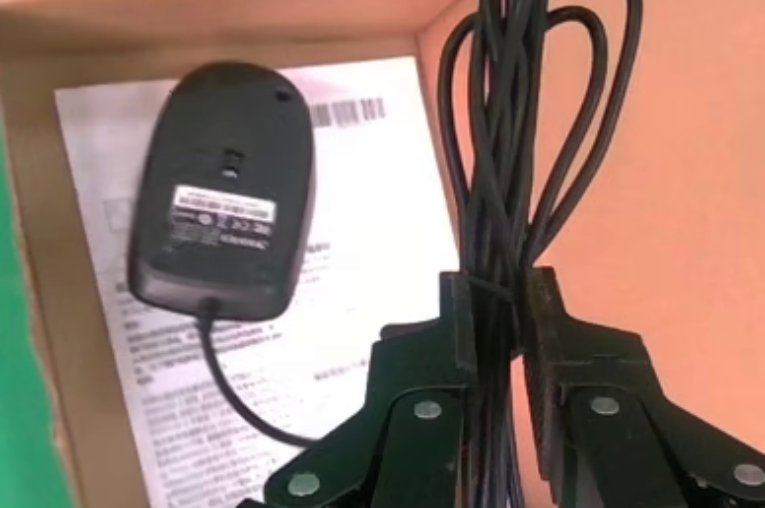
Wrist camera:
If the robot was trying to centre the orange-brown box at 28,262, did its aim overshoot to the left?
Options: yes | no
no
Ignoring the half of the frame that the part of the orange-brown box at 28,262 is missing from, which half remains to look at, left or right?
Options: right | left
left
